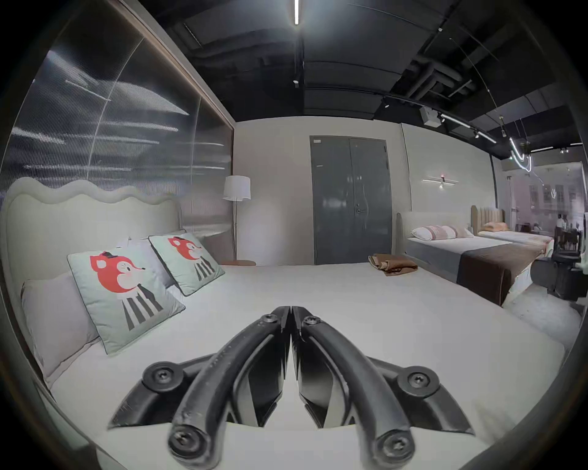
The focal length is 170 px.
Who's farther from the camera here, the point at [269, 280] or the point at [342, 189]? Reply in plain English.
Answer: The point at [342, 189] is further away.
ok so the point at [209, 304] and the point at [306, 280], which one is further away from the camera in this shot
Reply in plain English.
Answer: The point at [306, 280] is further away.
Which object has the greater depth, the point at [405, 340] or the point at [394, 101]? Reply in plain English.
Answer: The point at [394, 101], by depth.
